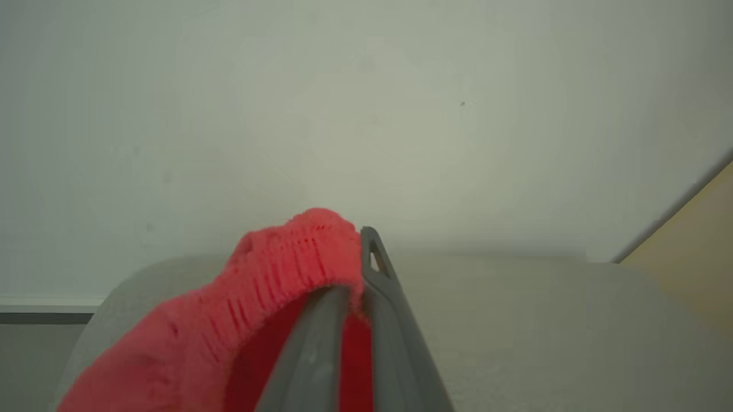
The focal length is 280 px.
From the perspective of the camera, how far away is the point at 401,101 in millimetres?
349

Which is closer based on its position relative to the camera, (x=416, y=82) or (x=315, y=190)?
(x=416, y=82)

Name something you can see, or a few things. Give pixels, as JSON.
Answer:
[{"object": "red shorts", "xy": [275, 275]}]

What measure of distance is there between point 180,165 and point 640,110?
0.693m

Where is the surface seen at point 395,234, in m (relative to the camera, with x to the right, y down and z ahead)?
(0.051, 0.012, 0.494)

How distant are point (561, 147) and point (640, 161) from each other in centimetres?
21.4

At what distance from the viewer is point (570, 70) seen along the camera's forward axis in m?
0.357

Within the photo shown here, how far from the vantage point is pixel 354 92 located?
1.091ft

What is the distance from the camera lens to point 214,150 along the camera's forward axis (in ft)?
1.122

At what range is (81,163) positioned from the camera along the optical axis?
317 mm

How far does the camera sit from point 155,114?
30.3cm

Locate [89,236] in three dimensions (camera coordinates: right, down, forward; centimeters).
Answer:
(-39.4, 1.2, 37.6)

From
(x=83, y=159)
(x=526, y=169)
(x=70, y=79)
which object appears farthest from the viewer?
(x=526, y=169)

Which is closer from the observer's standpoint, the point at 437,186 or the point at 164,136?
the point at 164,136

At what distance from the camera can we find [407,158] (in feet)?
1.323

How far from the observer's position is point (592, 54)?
0.348 meters

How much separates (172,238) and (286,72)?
11.59 inches

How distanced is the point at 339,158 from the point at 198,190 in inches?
7.72
